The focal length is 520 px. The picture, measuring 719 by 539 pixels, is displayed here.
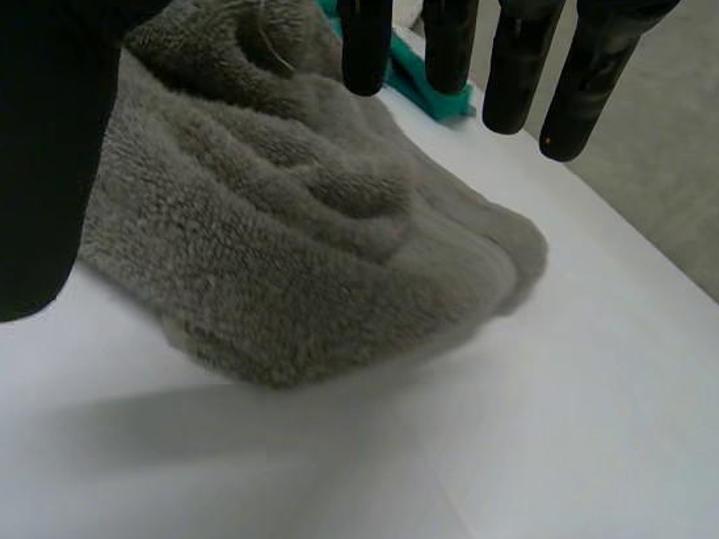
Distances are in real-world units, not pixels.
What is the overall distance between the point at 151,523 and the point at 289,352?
0.253 feet

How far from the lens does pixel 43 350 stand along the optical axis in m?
0.15

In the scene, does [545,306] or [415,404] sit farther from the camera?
[545,306]

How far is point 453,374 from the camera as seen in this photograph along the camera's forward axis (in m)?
0.24

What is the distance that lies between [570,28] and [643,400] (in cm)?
59.3

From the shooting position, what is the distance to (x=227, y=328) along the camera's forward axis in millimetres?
186

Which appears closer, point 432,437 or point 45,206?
point 45,206

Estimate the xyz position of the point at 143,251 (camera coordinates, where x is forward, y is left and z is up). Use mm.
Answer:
(185, 78, 7)

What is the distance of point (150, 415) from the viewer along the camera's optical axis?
0.502ft

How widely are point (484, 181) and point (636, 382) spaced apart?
0.709 ft

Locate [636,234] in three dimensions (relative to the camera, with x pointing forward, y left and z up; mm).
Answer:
(642, -341, 44)

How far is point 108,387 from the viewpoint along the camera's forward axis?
6.00 inches

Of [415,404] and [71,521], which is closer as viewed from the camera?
[71,521]

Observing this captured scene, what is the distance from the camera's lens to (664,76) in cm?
63.7

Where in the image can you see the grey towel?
(299, 240)

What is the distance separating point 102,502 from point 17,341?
5.6 cm

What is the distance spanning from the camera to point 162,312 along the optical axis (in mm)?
182

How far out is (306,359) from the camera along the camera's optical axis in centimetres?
19.8
